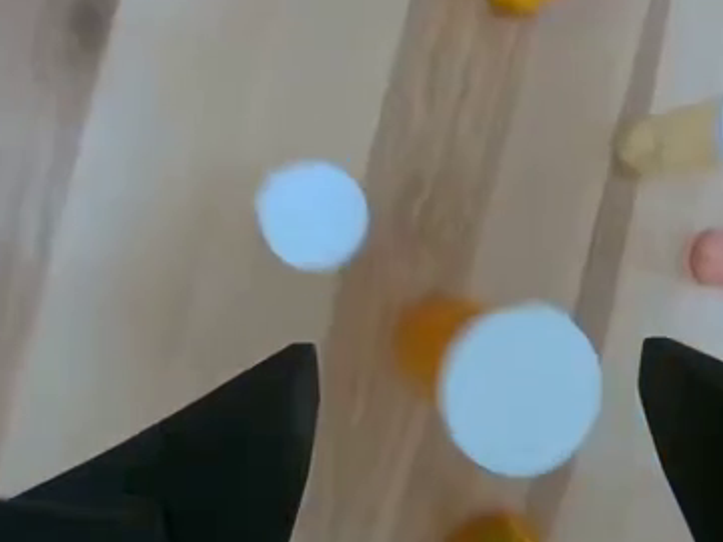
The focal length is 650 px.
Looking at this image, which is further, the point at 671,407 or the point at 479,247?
the point at 479,247

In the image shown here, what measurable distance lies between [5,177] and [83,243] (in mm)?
29

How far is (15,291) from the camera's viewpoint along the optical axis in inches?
8.09

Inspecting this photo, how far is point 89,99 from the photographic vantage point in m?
0.206

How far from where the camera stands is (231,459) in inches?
2.90

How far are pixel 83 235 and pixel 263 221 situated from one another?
8.2cm

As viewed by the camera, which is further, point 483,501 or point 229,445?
point 483,501

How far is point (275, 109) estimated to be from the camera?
0.217m

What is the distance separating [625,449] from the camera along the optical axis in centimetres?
25.1

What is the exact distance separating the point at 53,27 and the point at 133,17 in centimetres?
2.3

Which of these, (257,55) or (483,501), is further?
(483,501)

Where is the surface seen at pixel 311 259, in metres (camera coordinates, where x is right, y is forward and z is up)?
(-0.012, 0.157, 0.003)

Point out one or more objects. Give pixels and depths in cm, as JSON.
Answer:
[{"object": "capped bottle", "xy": [517, 389], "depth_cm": 16.8}]

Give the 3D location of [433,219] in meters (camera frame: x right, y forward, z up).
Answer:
(0.026, 0.230, 0.019)

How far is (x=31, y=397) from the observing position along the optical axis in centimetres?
20.8

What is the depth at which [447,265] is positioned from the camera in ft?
0.762

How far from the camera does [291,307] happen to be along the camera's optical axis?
0.223 meters

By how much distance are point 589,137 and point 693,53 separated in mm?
59
